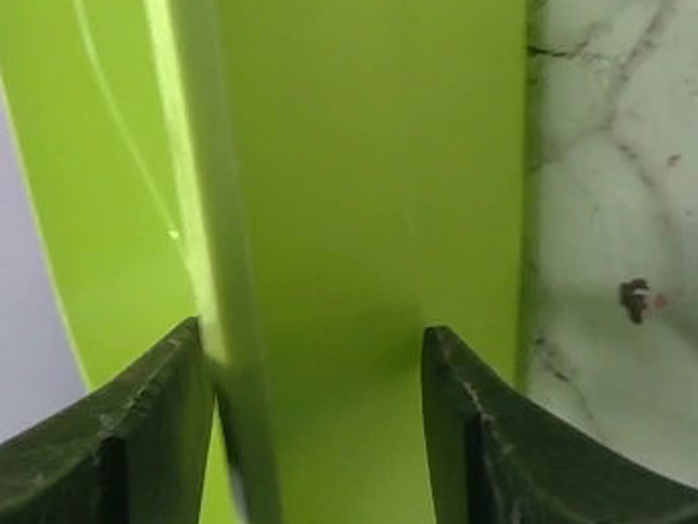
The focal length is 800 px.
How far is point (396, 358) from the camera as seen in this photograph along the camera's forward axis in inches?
5.87

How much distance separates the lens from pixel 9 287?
0.747 m

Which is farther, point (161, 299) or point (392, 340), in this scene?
point (161, 299)

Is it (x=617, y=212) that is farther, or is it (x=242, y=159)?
(x=617, y=212)

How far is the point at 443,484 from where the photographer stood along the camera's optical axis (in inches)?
5.31

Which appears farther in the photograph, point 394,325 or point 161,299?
point 161,299

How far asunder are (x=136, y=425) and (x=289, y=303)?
0.032m

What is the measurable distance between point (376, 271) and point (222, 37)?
0.168ft

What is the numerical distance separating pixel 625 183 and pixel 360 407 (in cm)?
6.4

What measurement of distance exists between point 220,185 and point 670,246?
0.270 ft

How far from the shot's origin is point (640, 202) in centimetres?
14.5

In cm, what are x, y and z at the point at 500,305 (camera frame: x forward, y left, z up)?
(17.2, -3.3, -0.9)

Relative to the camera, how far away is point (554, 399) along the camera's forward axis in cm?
18.5

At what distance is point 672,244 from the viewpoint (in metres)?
0.141

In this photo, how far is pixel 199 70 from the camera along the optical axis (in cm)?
10.2

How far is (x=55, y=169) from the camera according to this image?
344 mm

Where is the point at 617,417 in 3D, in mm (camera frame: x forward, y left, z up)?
(167, -56, -33)

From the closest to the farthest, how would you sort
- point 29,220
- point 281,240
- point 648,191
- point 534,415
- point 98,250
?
point 534,415 → point 281,240 → point 648,191 → point 98,250 → point 29,220

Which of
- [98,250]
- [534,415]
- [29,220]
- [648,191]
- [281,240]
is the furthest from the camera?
[29,220]

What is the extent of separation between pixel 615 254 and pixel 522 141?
29 millimetres

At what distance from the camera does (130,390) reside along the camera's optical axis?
110 millimetres

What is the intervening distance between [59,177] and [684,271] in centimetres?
28.0

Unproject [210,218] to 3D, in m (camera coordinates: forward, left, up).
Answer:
(0.111, 0.019, 0.006)
